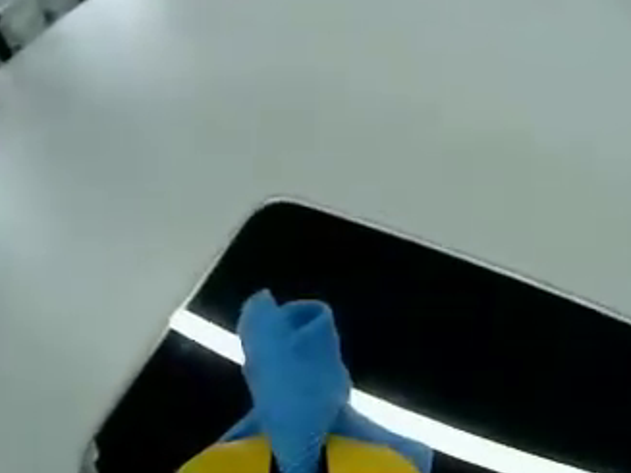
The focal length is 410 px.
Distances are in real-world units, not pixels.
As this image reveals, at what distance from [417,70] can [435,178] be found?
4.09 inches

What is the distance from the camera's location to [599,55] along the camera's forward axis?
25.6cm

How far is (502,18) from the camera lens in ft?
0.980

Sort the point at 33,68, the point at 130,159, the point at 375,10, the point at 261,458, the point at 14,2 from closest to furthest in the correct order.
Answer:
the point at 261,458 → the point at 130,159 → the point at 375,10 → the point at 33,68 → the point at 14,2

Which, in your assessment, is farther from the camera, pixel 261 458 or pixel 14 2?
pixel 14 2

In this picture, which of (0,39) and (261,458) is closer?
(261,458)

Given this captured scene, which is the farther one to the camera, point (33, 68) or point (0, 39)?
point (0, 39)

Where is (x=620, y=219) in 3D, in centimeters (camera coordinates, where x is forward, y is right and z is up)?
(16.7, 15.8, 1.1)

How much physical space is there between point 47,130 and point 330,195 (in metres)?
0.283

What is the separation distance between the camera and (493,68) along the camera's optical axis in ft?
0.824

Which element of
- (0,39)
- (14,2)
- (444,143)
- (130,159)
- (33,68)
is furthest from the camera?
(14,2)

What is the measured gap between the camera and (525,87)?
23.5cm

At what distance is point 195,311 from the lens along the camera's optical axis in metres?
0.167

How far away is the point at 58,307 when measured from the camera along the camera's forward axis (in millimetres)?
185

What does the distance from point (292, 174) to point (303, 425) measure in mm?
144

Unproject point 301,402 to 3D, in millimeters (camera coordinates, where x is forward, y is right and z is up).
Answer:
(100, -3, -43)

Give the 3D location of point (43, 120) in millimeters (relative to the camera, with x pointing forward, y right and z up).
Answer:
(323, -262, 118)

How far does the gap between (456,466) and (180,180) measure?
200mm

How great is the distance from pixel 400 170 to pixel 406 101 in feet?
0.202

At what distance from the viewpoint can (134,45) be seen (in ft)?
1.243

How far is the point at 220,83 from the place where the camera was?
0.285m

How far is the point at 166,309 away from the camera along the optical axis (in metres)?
0.176

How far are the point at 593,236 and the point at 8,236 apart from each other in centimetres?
35.6
